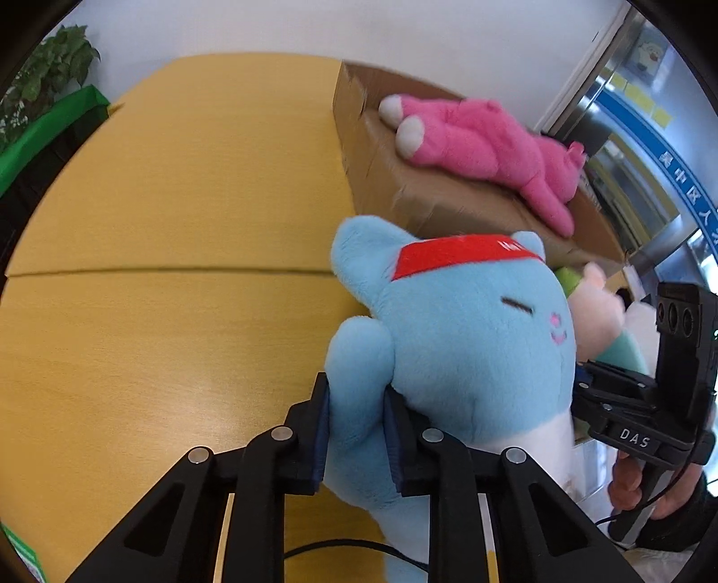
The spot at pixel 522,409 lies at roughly 0.080 m from the camera.
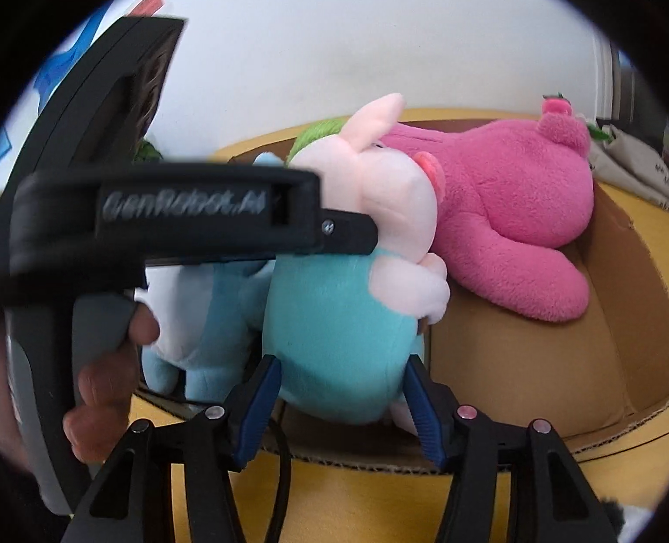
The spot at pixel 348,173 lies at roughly 0.116 m from the camera.
